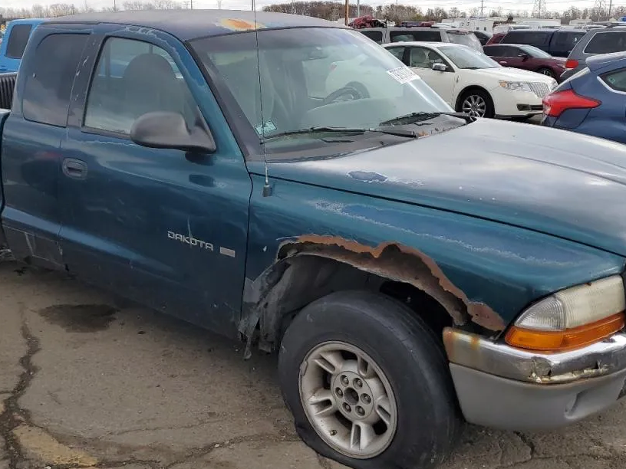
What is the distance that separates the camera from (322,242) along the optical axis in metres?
2.99

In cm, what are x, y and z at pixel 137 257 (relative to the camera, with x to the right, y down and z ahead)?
(-87, 12, 376)

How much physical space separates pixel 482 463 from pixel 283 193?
4.63ft

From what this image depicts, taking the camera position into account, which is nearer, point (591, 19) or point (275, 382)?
point (275, 382)

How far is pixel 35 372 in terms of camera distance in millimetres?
4025

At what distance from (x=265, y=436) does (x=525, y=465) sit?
44.2 inches

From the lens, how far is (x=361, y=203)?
296cm

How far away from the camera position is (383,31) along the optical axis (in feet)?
61.9

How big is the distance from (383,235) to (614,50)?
16.2 metres

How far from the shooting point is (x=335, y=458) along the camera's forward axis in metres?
3.19

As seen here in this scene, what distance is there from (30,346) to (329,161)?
7.38 feet

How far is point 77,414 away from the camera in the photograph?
3595 mm

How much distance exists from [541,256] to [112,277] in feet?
7.43

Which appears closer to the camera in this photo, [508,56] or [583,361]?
[583,361]

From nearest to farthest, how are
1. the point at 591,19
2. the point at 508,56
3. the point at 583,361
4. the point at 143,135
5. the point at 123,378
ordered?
the point at 583,361
the point at 143,135
the point at 123,378
the point at 508,56
the point at 591,19

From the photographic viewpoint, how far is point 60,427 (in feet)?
11.4

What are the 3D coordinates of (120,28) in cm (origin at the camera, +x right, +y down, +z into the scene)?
(-99, -106, 393)

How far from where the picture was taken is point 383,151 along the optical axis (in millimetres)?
3424

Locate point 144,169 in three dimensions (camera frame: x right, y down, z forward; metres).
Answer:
(-0.80, -0.31, 3.64)

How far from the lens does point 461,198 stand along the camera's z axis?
2.86 m

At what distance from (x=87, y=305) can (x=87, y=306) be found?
31 millimetres

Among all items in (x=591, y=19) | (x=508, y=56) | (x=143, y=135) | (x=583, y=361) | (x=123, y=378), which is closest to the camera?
(x=583, y=361)

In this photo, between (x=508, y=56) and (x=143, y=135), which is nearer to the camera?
(x=143, y=135)
